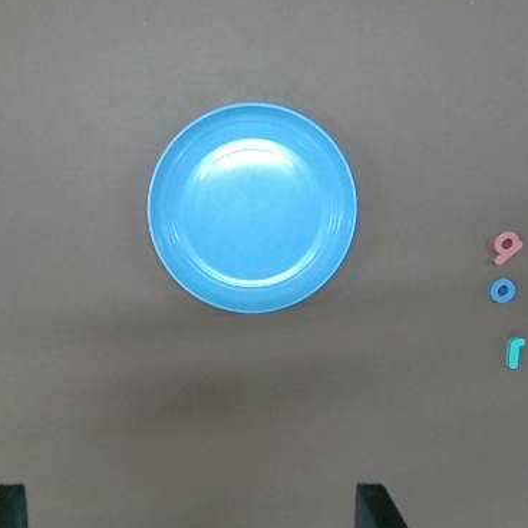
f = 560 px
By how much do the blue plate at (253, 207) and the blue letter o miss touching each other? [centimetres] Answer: 16
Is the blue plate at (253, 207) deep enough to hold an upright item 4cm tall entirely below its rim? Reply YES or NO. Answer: NO
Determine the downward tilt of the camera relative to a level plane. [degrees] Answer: 81
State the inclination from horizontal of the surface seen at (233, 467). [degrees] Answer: 0
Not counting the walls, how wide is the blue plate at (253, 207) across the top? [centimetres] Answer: 19
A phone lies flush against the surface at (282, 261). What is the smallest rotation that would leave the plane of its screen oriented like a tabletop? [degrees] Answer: 4
